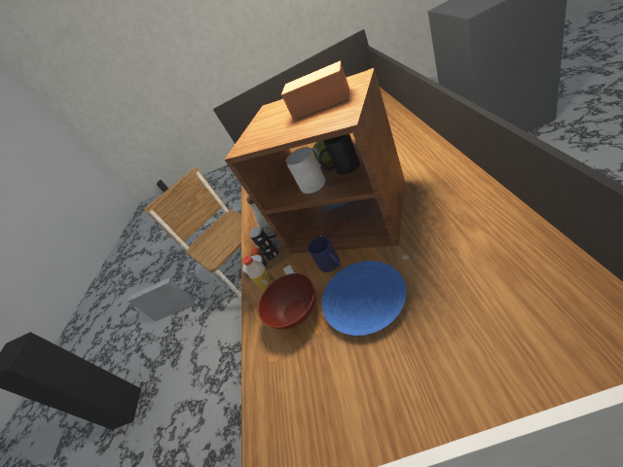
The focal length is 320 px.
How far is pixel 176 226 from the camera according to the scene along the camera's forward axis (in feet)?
6.946

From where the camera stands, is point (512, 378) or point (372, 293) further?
point (372, 293)

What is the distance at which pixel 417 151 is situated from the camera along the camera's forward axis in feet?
4.252

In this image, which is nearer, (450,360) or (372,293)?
(450,360)

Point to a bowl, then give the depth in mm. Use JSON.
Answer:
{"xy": [287, 302], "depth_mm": 1011}

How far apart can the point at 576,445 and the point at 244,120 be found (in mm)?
1941

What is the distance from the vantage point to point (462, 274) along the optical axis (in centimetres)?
84.1

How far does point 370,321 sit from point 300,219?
0.525 meters

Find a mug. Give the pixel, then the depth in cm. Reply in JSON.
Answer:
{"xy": [306, 169], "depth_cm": 93.4}

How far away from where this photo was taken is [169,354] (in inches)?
87.93

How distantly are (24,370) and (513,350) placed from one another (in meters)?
2.033

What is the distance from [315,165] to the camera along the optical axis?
95.1cm

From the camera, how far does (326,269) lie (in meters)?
1.030

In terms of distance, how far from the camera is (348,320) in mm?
876

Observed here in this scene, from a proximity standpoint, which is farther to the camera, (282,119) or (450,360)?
(282,119)

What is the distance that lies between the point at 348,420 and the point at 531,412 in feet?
1.166

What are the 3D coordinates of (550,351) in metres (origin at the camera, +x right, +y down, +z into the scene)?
(0.481, 0.238, 0.648)

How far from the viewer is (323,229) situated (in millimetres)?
1170

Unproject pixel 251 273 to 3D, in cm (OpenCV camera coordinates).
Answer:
(-18.8, 12.7, 101.0)
